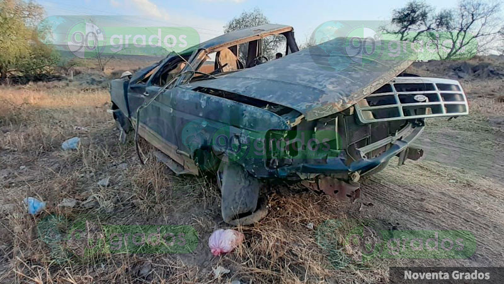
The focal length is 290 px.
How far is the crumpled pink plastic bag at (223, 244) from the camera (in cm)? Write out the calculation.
Opposite edges: (208, 240), (243, 240)
Physical span ≈ 27.2 cm
Apparent span = 243 - 208 = 35 px
Distance from the camera = focal length · physical span / apparent span = 290 · 27.2 / 35 = 225.4 cm
